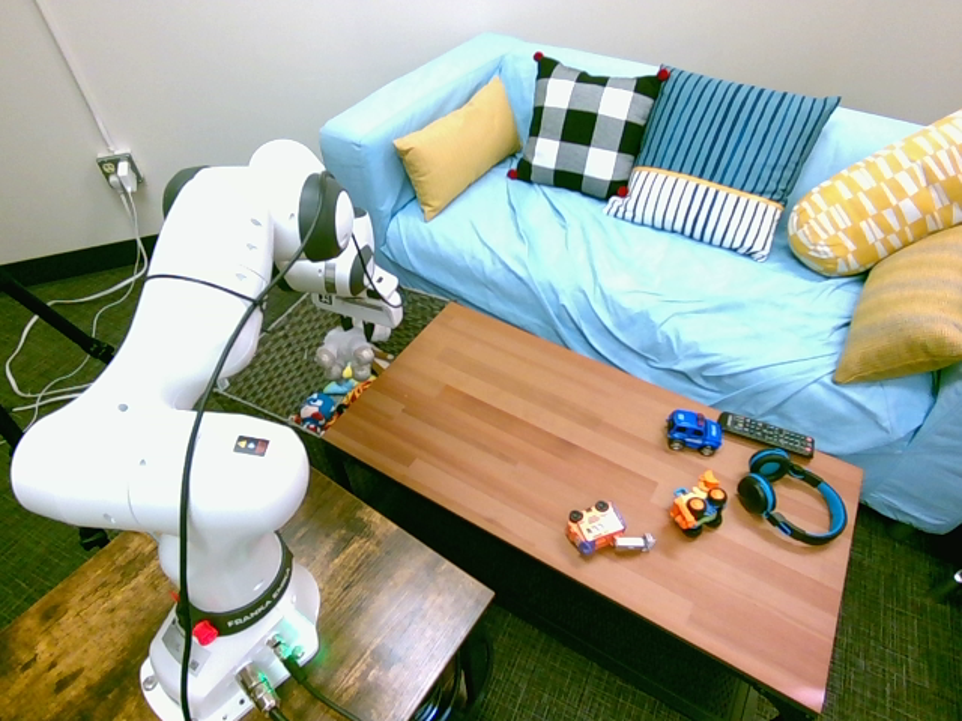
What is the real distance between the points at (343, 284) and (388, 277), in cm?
15.7
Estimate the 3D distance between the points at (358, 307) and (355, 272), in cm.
21.1
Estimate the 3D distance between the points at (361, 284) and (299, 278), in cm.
10.9
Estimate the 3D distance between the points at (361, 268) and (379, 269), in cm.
15.0
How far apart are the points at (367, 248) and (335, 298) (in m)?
0.213
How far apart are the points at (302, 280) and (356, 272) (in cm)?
9.9
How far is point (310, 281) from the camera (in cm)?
107.3
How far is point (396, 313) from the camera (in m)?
1.248
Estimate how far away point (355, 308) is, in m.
1.277
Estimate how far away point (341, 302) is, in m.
1.277
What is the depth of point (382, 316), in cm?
126.6
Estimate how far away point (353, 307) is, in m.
1.275
